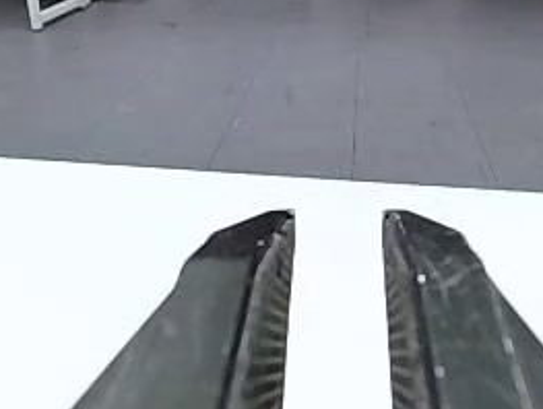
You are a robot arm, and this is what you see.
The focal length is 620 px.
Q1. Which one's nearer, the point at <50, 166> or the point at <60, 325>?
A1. the point at <60, 325>

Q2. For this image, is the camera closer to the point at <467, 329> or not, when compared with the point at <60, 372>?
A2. yes

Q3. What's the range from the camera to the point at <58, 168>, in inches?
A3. 18.7 inches

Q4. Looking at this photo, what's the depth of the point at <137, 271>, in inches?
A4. 14.5 inches

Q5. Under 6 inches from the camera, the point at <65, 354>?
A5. no

